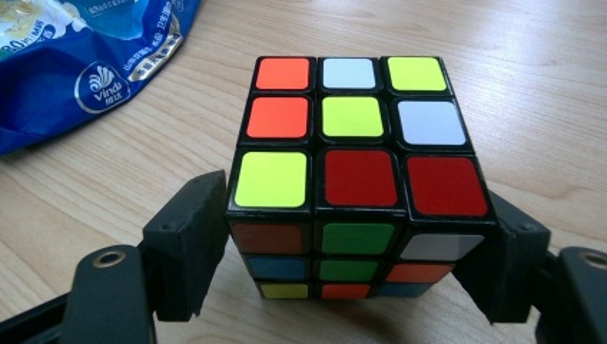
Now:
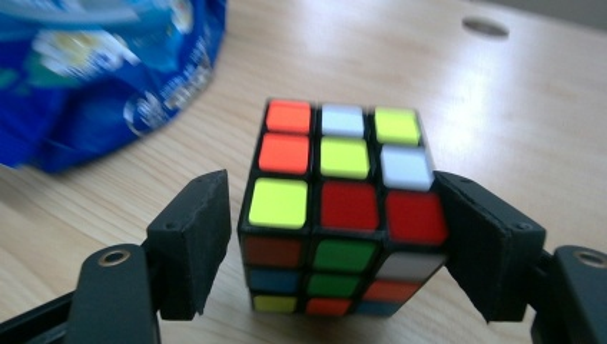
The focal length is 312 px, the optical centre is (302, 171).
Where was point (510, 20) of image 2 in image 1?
out of view
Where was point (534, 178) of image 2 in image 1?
[583, 134]
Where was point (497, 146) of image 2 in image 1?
[536, 100]
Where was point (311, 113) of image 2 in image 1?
[310, 69]
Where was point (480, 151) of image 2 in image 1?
[515, 106]
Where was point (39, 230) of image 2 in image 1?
[29, 216]
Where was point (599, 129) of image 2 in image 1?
out of view
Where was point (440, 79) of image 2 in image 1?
[467, 28]
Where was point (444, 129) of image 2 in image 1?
[472, 84]
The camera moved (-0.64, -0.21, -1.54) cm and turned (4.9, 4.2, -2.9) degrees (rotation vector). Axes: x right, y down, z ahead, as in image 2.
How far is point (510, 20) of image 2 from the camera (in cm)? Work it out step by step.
In image 1: out of view, so can't triangulate
Estimated depth ≈ 35.5 cm
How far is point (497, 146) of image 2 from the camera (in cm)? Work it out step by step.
In image 1: (536, 100)
Lens distortion: small
Corrected for the turn = (536, 100) rotated by (-4.9, -4.2, 2.9) degrees = (502, 141)
Parallax in x = 502 - 497 = 5 px, too small to triangulate
Estimated depth ≈ 20.1 cm
